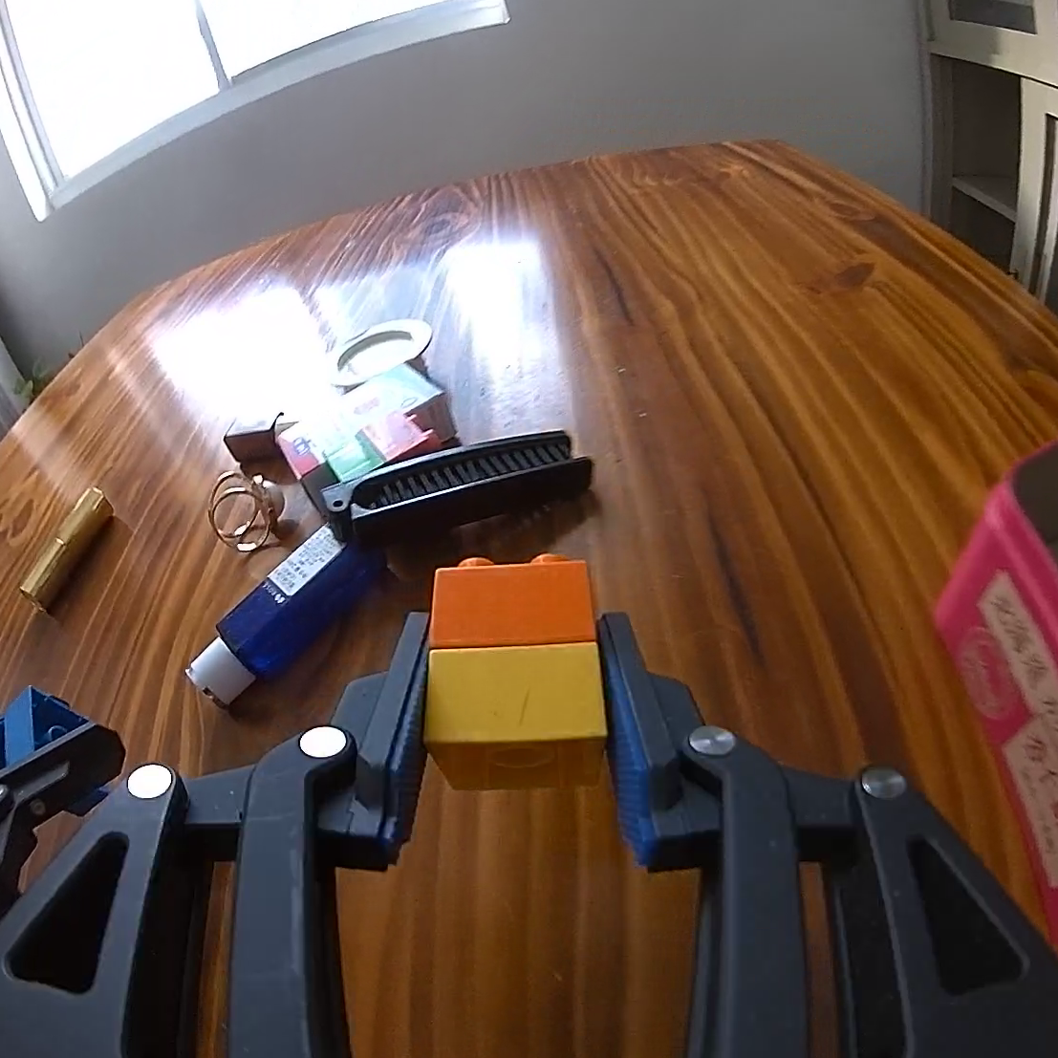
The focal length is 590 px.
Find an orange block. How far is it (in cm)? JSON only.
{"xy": [538, 602], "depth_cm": 11.2}
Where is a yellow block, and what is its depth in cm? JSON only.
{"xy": [512, 719], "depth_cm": 9.6}
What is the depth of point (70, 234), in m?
1.183
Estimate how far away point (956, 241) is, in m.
0.344
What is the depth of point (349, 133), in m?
1.090
